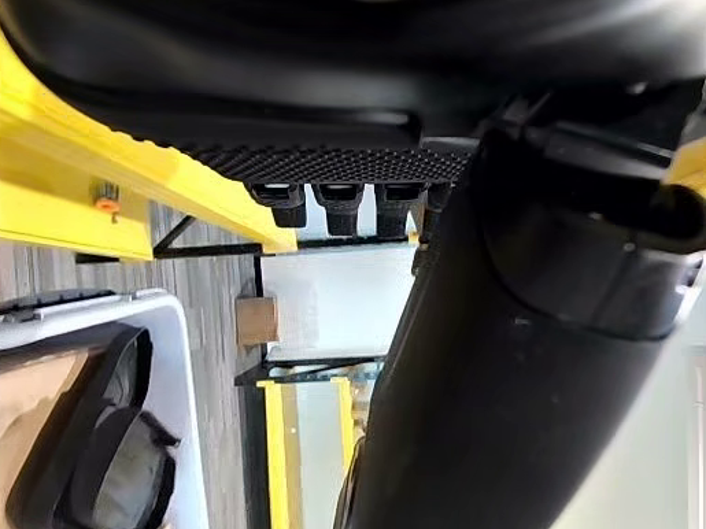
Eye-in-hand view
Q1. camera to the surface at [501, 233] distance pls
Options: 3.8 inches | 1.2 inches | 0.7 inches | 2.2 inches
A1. 2.2 inches

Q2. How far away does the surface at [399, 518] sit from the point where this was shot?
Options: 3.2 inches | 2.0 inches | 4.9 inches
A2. 3.2 inches

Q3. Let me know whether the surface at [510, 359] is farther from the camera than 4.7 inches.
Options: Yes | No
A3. No

